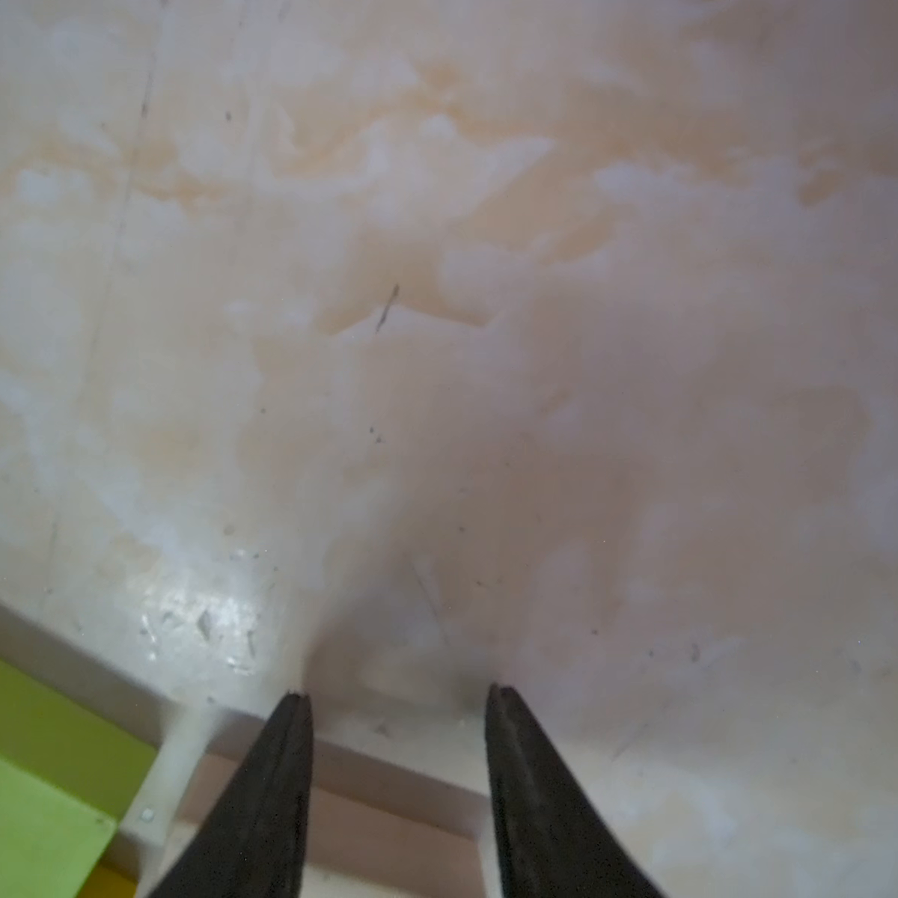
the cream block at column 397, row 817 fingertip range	3 centimeters.
